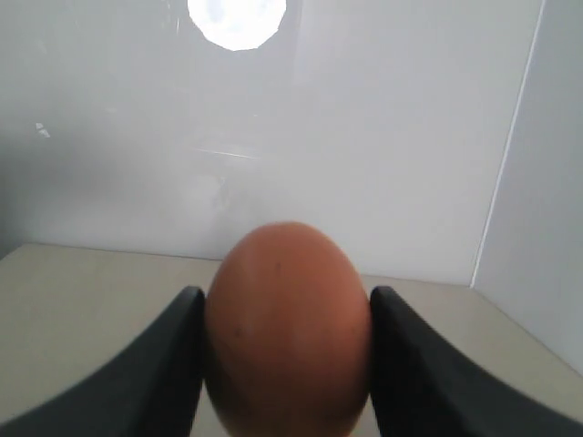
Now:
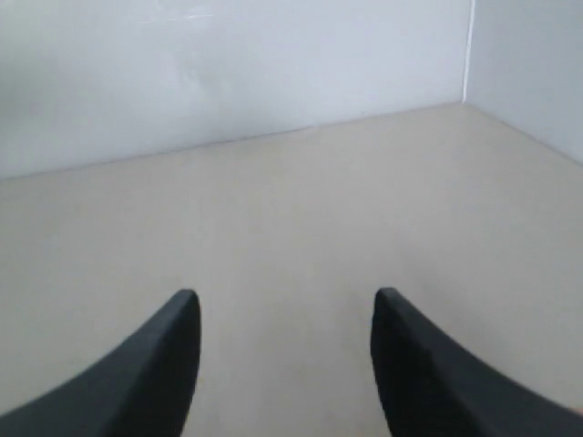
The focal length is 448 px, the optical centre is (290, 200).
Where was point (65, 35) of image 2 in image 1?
[169, 152]
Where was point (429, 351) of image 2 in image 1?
on the gripper
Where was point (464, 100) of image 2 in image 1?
[471, 286]
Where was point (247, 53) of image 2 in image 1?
[301, 199]
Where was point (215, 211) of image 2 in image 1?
hidden
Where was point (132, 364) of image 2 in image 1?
on the gripper
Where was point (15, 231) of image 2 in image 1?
[75, 293]
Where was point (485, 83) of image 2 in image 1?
[492, 275]
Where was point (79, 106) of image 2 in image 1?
[157, 206]
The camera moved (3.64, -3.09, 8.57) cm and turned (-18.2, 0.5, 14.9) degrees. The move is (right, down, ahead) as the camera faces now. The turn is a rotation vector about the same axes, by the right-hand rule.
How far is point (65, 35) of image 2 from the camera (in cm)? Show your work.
Same point in image 1: (169, 152)
Lens distortion: small
Without the rotation = (169, 152) rotated by (18.2, -0.5, -14.9) degrees = (127, 37)
Shift in x = 127 - 65 = 62 px
Pixels from centre = 127 - 290 = -163 px
Depth = (focal length * move right - pixels from centre * move ahead) / shift = (448 * 3.64 - (-163) * 8.57) / 62 = (1630.72 - (-1396.91)) / 62 = 3027.63 / 62 = 48.8 cm
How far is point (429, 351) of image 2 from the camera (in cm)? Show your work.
Same point in image 1: it moves with the camera, so can't triangulate
Depth ~ 8.5 cm
